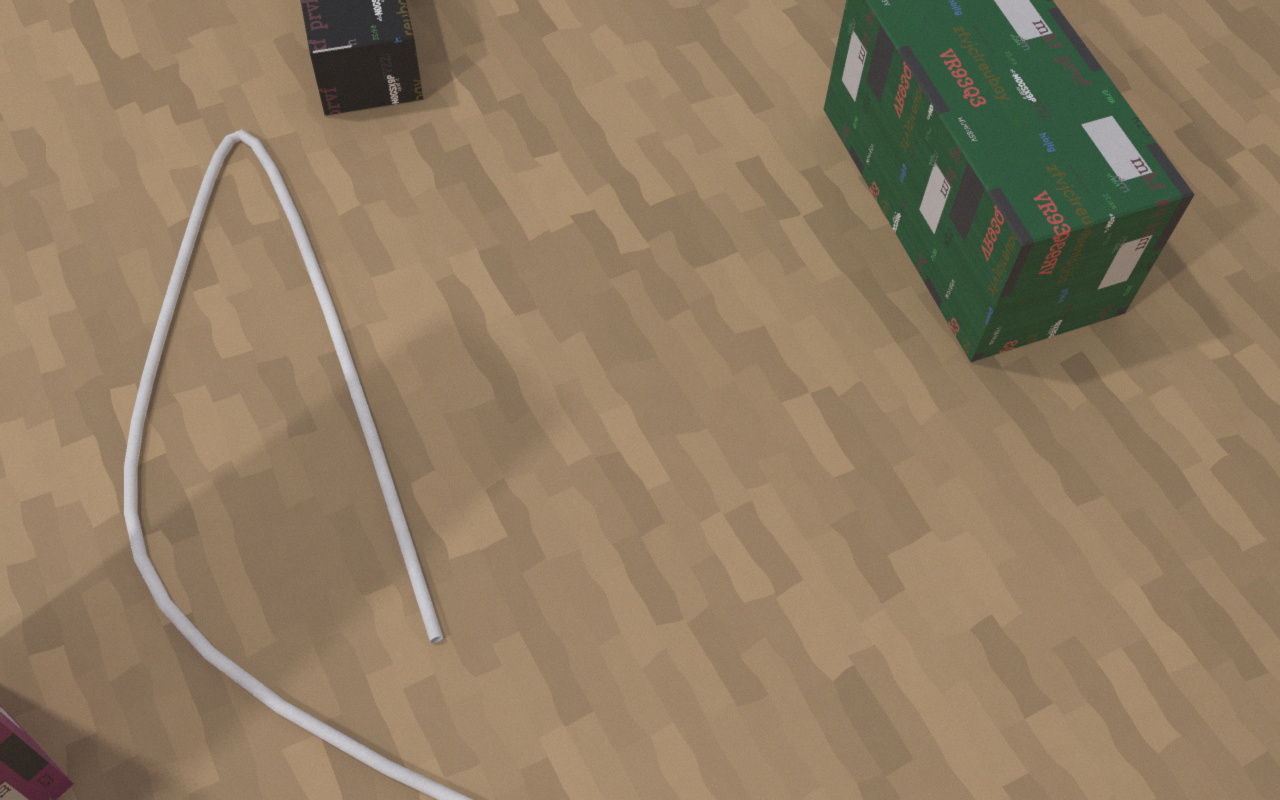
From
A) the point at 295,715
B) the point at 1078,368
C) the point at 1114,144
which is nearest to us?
the point at 295,715

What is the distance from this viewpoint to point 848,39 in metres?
0.549

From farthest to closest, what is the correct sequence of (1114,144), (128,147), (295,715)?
(128,147), (1114,144), (295,715)

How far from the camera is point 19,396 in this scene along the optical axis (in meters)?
0.510

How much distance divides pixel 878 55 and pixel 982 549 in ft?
0.629

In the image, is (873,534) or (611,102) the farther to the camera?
(611,102)

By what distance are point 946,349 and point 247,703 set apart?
28.7 centimetres

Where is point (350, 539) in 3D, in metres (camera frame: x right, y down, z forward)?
(-0.102, 0.049, 0.484)

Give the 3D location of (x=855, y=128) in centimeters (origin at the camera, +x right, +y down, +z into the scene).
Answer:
(8.9, -11.2, 56.8)

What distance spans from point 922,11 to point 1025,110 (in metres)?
0.059

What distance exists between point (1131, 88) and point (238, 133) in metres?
0.386

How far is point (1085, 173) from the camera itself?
1.584 feet

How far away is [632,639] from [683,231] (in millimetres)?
176

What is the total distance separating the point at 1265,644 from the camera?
0.475 m

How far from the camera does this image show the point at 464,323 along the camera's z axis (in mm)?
533

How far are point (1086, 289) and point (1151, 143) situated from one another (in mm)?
57

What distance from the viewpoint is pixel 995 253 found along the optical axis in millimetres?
485

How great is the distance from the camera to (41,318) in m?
0.528

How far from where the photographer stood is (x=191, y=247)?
1.783 ft

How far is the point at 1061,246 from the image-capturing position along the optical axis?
0.477 meters

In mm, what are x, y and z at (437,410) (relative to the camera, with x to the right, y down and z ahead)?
(-75, 4, 512)

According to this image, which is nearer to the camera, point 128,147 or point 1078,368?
point 1078,368
